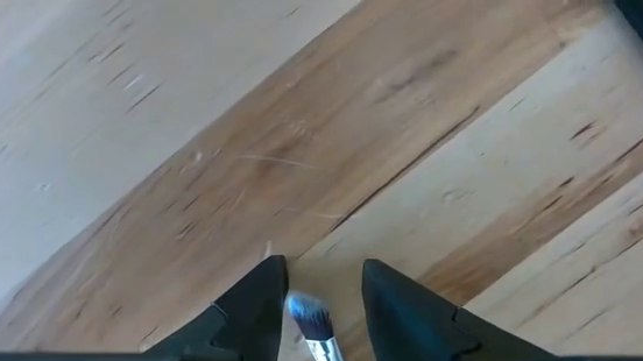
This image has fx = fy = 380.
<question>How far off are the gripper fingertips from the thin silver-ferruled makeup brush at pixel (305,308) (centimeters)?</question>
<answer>About 1.2 centimeters from the thin silver-ferruled makeup brush at pixel (305,308).</answer>
